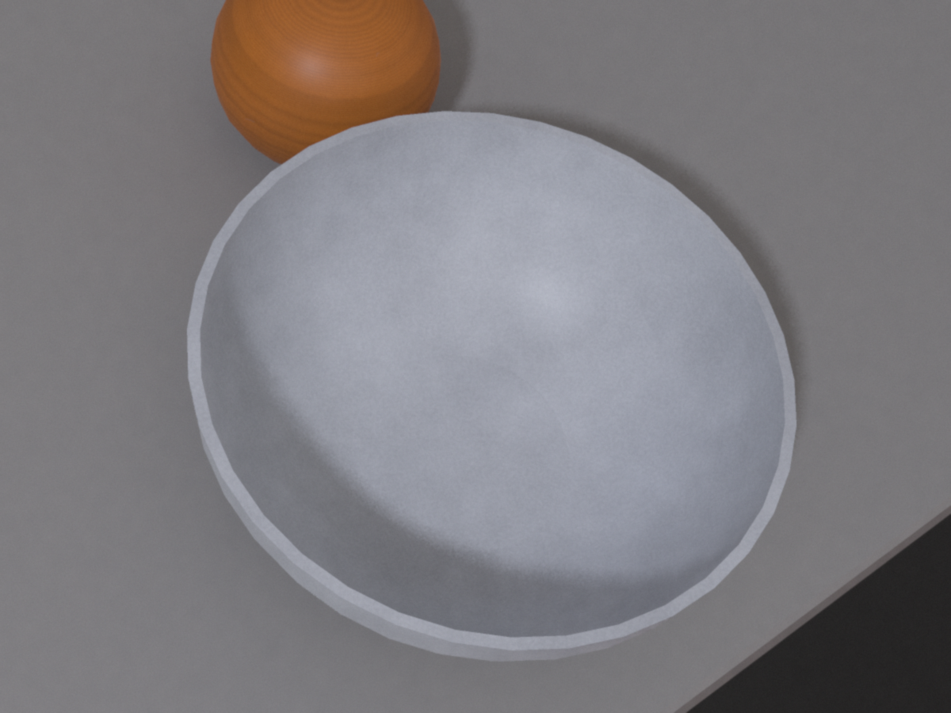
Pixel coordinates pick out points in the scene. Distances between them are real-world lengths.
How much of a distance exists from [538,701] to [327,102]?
16.7 centimetres

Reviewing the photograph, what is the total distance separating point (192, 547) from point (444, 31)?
0.197m

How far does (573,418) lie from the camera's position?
0.447 metres

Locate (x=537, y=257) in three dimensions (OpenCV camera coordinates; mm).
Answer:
(18, -28, 454)

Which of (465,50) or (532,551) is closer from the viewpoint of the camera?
(532,551)

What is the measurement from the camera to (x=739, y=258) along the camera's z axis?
0.423 m

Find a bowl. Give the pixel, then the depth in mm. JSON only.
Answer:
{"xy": [489, 386], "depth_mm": 448}

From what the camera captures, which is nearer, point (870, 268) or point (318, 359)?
point (318, 359)

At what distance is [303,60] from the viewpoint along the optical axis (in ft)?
1.413

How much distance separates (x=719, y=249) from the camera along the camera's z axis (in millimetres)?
426

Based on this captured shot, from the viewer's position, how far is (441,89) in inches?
19.88

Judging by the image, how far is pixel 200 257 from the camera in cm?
45.5

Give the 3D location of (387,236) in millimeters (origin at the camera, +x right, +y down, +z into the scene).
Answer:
(-24, -33, 445)

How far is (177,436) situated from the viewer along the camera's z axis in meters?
0.426

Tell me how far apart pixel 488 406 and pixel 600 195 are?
6.6 centimetres

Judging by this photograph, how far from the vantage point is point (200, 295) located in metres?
0.385

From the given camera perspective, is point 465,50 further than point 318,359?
Yes

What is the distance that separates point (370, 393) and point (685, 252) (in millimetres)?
93
